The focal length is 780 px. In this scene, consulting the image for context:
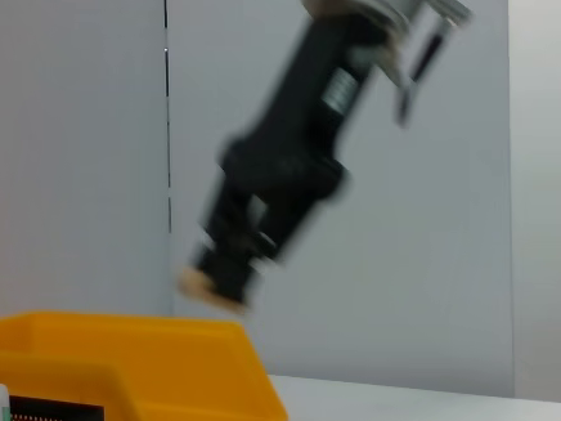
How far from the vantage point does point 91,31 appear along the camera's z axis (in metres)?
0.795

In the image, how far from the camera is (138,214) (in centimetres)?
88.1

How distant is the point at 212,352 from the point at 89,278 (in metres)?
0.303

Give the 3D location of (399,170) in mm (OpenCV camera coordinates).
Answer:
(129, -43, 862)

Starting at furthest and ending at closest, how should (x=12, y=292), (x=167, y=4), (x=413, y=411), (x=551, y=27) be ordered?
(x=551, y=27)
(x=167, y=4)
(x=413, y=411)
(x=12, y=292)

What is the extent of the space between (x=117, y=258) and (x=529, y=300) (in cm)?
94.3

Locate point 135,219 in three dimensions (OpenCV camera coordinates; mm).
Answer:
(-163, 10, 874)

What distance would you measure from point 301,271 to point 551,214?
30.16 inches

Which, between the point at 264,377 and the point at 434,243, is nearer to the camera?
the point at 264,377

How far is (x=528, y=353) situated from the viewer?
151.7cm

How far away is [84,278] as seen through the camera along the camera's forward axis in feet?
2.533

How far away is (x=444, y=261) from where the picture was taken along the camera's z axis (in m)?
0.847

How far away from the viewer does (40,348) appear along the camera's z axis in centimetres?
58.2

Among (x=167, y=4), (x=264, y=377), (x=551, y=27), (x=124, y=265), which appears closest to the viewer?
(x=264, y=377)

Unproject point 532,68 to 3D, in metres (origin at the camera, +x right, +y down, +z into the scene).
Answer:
(0.466, -0.264, 1.501)

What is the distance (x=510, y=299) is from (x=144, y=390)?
438mm

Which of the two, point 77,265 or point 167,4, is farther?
point 167,4

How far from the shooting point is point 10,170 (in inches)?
26.14

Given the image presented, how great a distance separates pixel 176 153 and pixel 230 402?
49.3cm

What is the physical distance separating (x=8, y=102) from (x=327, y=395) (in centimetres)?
42.5

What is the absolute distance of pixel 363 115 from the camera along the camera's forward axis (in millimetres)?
874

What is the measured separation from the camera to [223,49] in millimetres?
932

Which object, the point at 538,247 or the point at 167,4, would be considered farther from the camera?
the point at 538,247
